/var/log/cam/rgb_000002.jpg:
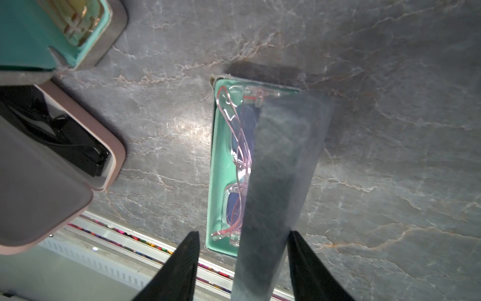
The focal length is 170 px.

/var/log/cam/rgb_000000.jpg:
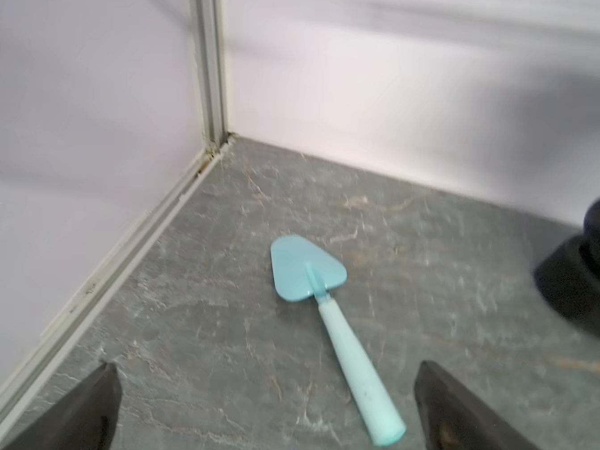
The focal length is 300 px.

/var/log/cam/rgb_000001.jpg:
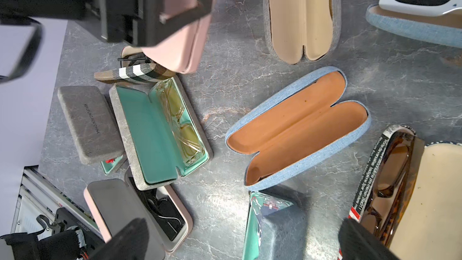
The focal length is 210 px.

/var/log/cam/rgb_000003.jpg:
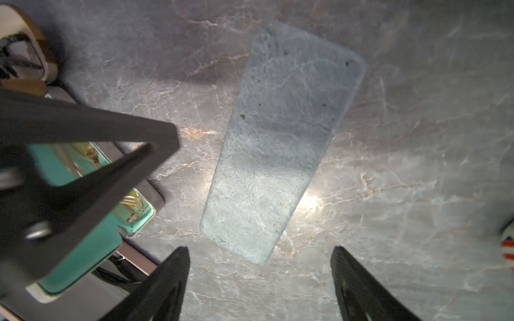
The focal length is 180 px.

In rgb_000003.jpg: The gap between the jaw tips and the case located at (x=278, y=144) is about 8 cm.
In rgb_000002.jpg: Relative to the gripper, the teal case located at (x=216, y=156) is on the left.
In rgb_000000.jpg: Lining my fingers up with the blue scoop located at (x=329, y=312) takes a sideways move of 6 cm to the right.
